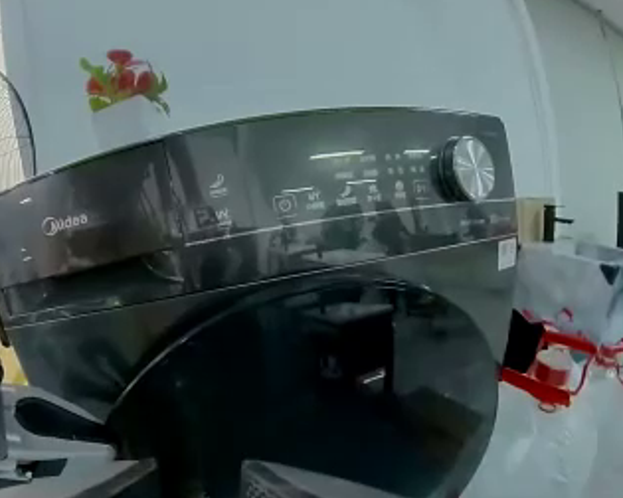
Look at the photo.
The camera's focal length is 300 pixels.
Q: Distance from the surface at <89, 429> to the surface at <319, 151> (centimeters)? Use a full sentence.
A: The surface at <319, 151> and the surface at <89, 429> are 32.2 cm apart.
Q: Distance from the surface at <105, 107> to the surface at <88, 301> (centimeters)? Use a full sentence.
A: The surface at <88, 301> and the surface at <105, 107> are 21.0 cm apart.
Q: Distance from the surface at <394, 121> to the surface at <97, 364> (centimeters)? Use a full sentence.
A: The surface at <97, 364> and the surface at <394, 121> are 36.0 cm apart.
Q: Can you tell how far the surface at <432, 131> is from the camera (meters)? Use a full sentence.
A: The surface at <432, 131> is at a depth of 0.306 m.
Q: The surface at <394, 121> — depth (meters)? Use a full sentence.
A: Seen from the camera, the surface at <394, 121> lies at a depth of 0.289 m.
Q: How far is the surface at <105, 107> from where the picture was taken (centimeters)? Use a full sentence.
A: In camera coordinates, the surface at <105, 107> has a depth of 26.2 cm.
